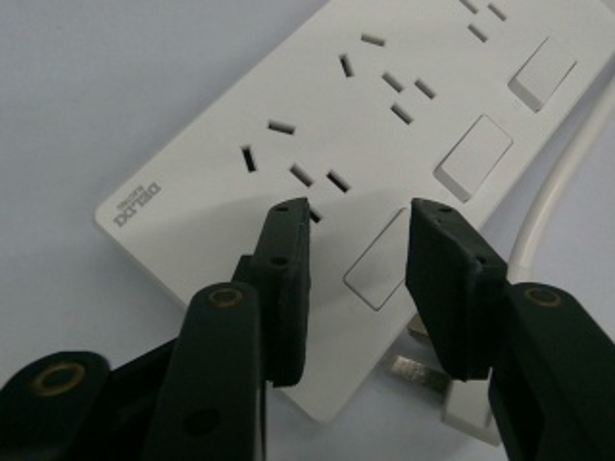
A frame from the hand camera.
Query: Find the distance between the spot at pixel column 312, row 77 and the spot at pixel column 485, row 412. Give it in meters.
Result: 0.107 m
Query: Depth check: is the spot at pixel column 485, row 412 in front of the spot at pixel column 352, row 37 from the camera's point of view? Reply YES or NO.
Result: YES
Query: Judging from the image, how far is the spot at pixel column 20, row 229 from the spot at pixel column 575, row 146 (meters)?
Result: 0.185 m
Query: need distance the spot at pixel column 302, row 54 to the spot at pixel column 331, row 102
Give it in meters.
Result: 0.018 m
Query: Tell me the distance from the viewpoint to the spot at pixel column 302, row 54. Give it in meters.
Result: 0.129 m
